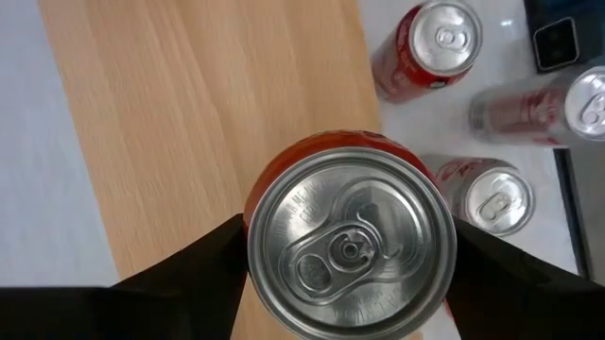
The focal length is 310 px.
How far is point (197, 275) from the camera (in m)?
0.064
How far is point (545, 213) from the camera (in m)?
0.345
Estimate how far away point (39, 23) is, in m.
0.326
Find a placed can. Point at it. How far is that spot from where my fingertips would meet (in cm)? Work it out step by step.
Where the fingertips would meet: at (333, 226), depth ≈ 11.0 cm
Placed can: at (543, 110), depth ≈ 23.6 cm
Ahead = object depth − fingertip depth = 23.6 − 11.0 = 12.6 cm
Right of the fingertips ≈ 17.5 cm
Down from the fingertips ≈ -6.8 cm
Distance = √(ahead² + right² + down²) = √(12.6² + 17.5² + (-6.8)²) = 22.6 cm
